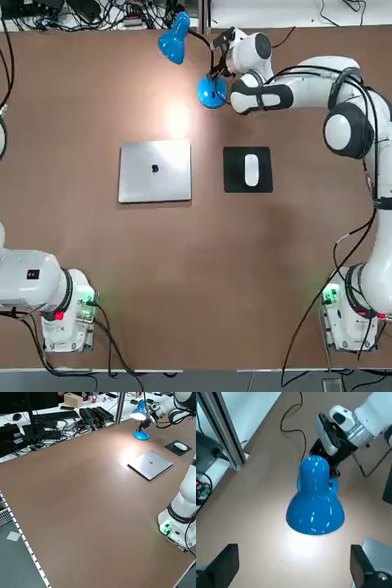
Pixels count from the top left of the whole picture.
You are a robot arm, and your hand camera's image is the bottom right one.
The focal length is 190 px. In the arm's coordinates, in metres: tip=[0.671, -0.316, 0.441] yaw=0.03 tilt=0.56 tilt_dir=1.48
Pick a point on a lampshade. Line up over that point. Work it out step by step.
Lampshade: at (315, 497)
Spot straight below the gripper: (294, 565)
Gap right in the image: about 0.032 m
Gap up in the image: about 0.098 m
Image right, in the arm's axes = (cos(yaw), sin(yaw)) = (cos(0.03), sin(0.03)) = (1.000, 0.030)
Image up, in the arm's axes = (-sin(yaw), cos(yaw)) = (-0.030, 1.000)
Move = gap right * image right + gap up * image up = 0.032 * (1.000, 0.030) + 0.098 * (-0.030, 1.000) = (0.029, 0.099) m
New position = tip + move = (0.671, -0.316) + (0.029, 0.099) = (0.700, -0.217) m
Distance to move = sqrt(0.029^2 + 0.099^2) = 0.103 m
Lined up to begin with (within 0.02 m)? 0.103 >= 0.02, so no
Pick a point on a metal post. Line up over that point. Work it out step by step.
Metal post: at (216, 413)
Spot straight below the gripper: (294, 565)
Gap right in the image: about -0.184 m
Gap up in the image: about 0.307 m
Image right, in the arm's axes = (cos(yaw), sin(yaw)) = (cos(0.03), sin(0.03)) = (1.000, 0.030)
Image up, in the arm's axes = (-sin(yaw), cos(yaw)) = (-0.030, 1.000)
Move = gap right * image right + gap up * image up = -0.184 * (1.000, 0.030) + 0.307 * (-0.030, 1.000) = (-0.193, 0.301) m
New position = tip + move = (0.671, -0.316) + (-0.193, 0.301) = (0.478, -0.015) m
Distance to move = sqrt((-0.193)^2 + 0.301^2) = 0.358 m
Lined up to begin with (within 0.02 m)? 0.358 >= 0.02, so no
